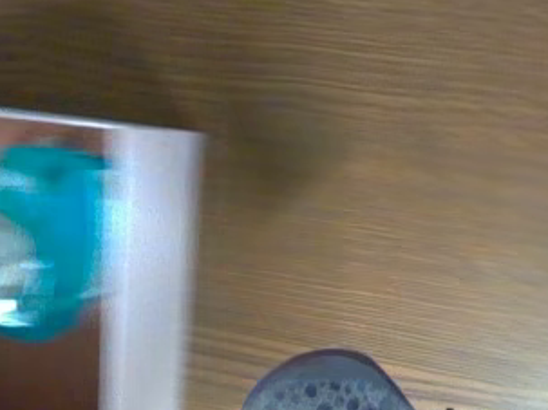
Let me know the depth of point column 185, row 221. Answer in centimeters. 34.8cm.
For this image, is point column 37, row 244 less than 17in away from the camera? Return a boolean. True
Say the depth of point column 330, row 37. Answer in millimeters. 326mm.
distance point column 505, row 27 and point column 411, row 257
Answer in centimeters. 13.3cm.
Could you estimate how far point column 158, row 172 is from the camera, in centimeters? 30.3cm.
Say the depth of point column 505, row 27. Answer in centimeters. 30.4cm.
